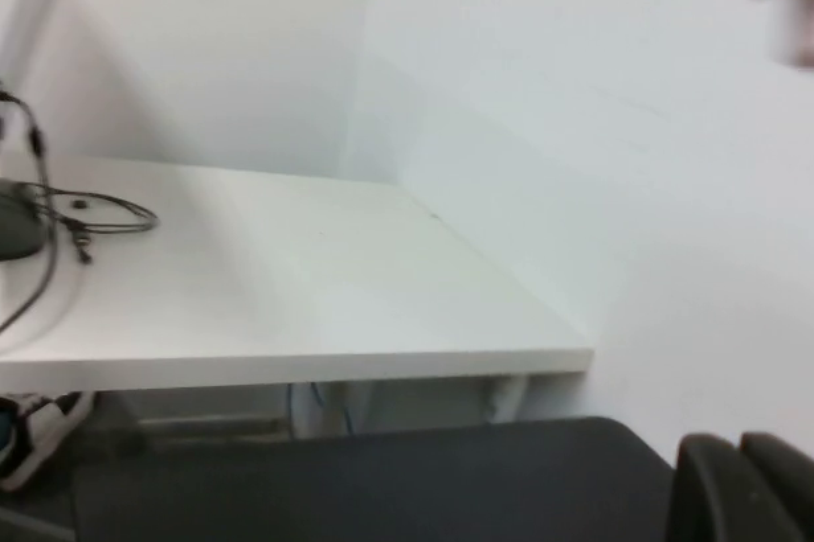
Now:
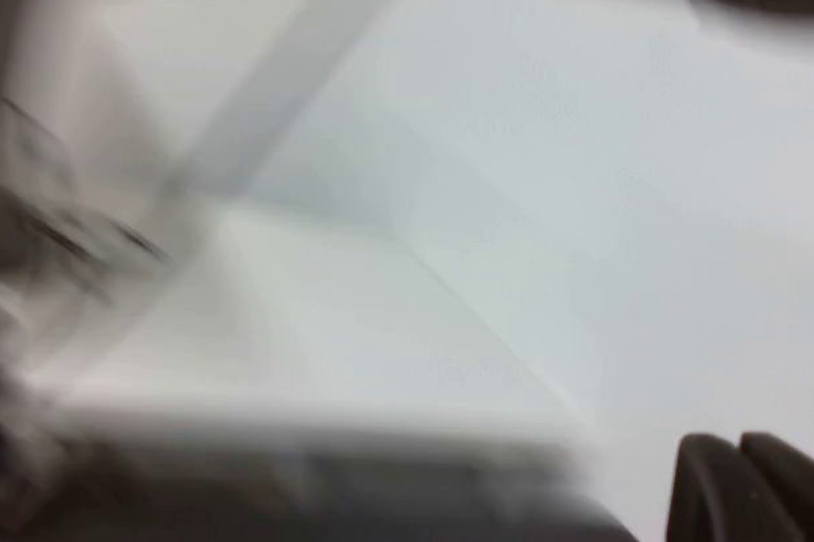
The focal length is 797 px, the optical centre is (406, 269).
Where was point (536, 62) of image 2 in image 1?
out of view
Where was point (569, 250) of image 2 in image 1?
[560, 167]
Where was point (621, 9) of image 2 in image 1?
out of view
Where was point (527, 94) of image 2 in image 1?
[503, 10]
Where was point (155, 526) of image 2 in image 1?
[170, 479]
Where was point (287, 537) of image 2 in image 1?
[303, 476]
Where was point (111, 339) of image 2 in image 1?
[106, 301]
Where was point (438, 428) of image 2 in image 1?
[444, 358]
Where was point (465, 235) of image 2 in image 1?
[454, 165]
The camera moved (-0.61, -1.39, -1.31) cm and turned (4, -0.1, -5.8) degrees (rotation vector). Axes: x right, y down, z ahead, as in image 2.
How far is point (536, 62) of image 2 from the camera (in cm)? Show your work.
Same point in image 1: out of view, so can't triangulate
Depth by eye ≈ 114.2 cm
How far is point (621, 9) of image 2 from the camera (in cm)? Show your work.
Same point in image 1: out of view, so can't triangulate
Depth by eye ≈ 100.3 cm
